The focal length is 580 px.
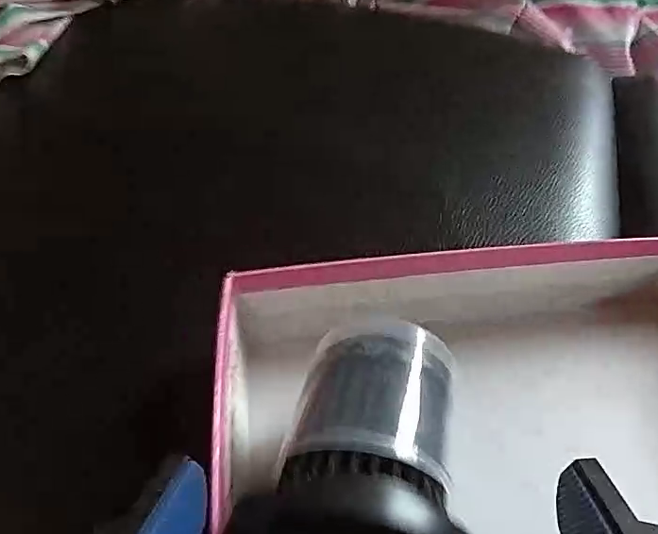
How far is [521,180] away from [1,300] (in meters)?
0.252

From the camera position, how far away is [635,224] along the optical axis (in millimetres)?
254

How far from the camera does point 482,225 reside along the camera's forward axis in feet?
0.830

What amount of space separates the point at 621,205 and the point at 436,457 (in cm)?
20.1

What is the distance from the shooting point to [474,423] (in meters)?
0.177

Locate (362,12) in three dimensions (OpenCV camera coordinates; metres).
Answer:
(0.023, -0.195, 0.413)

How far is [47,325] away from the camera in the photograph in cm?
22.1

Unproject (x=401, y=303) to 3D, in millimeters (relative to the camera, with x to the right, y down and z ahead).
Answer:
(24, 12, 194)

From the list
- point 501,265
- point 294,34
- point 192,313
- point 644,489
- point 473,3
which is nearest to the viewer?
point 644,489

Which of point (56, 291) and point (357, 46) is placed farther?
point (357, 46)

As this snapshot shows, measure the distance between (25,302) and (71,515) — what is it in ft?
0.338

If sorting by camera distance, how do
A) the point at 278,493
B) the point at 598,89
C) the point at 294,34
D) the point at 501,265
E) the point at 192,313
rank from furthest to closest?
the point at 294,34
the point at 598,89
the point at 192,313
the point at 501,265
the point at 278,493

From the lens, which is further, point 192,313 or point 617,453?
point 192,313

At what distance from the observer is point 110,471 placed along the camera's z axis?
178mm

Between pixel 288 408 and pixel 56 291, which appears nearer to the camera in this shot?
pixel 288 408

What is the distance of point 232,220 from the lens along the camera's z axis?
0.258 m

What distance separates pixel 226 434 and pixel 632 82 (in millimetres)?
356

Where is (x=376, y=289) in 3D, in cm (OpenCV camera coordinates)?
(1.5, 0.7, 19.0)

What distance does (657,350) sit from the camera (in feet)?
0.625

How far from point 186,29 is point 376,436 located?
1.223ft

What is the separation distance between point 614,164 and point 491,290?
0.500 ft

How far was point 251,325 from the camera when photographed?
0.632 feet

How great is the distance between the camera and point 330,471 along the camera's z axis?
0.388 ft
